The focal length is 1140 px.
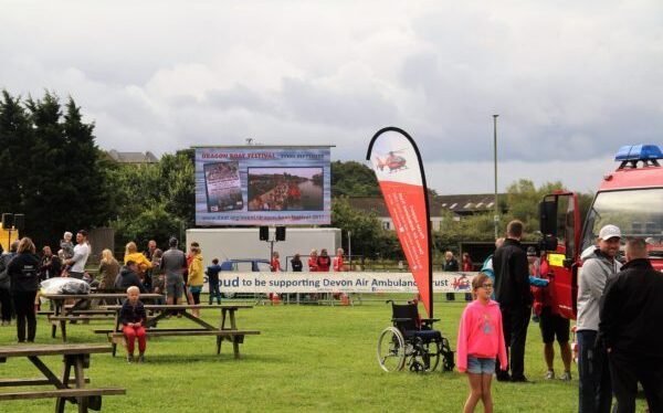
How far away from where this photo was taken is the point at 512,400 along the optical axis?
12906 mm

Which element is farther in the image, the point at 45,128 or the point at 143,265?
the point at 45,128

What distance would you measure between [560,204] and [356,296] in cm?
2560

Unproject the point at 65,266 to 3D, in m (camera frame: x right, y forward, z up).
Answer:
(-6.40, 27.36, -1.45)

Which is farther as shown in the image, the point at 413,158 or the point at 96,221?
the point at 96,221

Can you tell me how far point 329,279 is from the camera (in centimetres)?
3756

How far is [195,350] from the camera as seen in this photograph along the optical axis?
19.2 metres

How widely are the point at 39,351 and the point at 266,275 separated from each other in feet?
92.2

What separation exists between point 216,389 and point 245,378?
4.05 ft

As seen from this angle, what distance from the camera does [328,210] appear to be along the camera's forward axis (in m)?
50.3

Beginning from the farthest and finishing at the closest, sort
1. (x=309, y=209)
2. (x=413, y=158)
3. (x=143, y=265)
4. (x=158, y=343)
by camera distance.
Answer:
1. (x=309, y=209)
2. (x=143, y=265)
3. (x=158, y=343)
4. (x=413, y=158)

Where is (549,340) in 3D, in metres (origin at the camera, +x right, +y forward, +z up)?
(2.93, 15.23, -1.80)

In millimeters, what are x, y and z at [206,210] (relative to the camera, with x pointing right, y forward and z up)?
(-5648, 51156, -174)

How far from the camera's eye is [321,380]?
48.6ft

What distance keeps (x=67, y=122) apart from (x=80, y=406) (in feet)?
213

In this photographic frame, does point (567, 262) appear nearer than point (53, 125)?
Yes

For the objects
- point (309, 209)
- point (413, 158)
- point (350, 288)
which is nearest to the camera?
point (413, 158)

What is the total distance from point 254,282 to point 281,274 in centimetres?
93

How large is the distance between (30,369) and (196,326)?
34.1 feet

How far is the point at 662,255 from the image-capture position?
44.6 feet

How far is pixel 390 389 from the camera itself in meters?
13.8

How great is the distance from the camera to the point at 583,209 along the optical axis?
18.5 metres

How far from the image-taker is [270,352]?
62.0 ft
